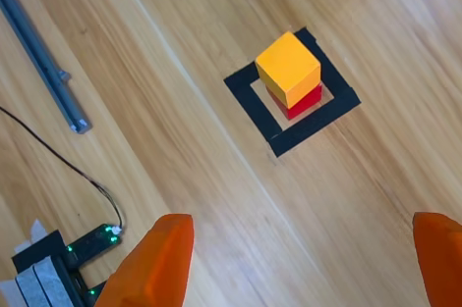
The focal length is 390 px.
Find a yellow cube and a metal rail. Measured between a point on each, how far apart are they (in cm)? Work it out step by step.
Yellow cube: at (289, 66), depth ≈ 31.6 cm
Metal rail: at (34, 51), depth ≈ 40.2 cm
Gap in the image plane ≈ 27.3 cm
Depth gap = 40.2 − 31.6 = 8.6 cm
Distance = √(gap in the image plane² + depth gap²) = √(27.3² + 8.6²) = 28.6 cm
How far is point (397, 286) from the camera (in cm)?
36.6
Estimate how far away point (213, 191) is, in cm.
38.7
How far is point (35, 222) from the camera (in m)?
0.394
